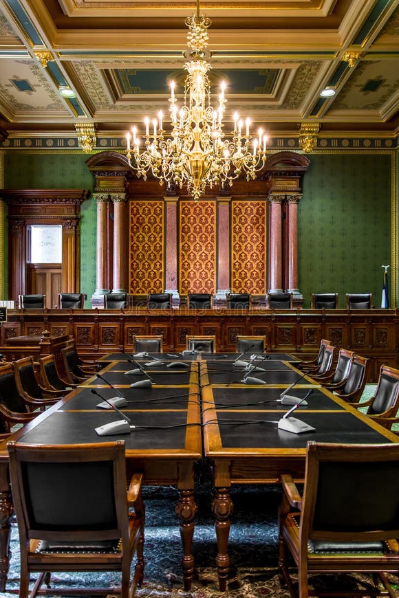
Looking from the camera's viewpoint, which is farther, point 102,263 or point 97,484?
point 102,263

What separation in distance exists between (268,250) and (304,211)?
3.69ft

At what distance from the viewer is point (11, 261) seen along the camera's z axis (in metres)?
9.93

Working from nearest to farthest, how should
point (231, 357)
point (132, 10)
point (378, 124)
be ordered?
point (231, 357), point (132, 10), point (378, 124)

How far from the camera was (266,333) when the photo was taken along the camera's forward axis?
23.6 feet

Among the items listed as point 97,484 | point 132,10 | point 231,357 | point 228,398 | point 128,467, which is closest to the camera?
point 97,484

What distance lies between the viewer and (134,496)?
5.63 ft

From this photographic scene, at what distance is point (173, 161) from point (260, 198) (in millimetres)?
4384

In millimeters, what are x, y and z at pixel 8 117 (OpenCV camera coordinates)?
(-3852, -3656, 9372)

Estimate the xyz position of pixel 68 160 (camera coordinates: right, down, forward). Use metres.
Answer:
(-2.82, -2.98, 9.98)

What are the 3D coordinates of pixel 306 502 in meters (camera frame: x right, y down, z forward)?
(0.37, 0.71, 1.60)

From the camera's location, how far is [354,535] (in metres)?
1.65

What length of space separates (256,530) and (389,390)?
4.14 feet

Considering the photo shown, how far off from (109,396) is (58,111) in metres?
7.94

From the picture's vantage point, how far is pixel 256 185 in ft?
32.5

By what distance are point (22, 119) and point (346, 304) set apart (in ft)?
24.9

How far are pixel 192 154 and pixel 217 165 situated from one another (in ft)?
1.78

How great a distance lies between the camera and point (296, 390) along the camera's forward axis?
3.23 m

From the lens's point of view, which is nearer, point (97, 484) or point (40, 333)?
point (97, 484)

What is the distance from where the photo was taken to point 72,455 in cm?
154

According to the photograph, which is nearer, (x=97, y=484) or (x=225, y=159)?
(x=97, y=484)

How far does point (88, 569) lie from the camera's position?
1.66 metres

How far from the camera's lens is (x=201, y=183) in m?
5.71
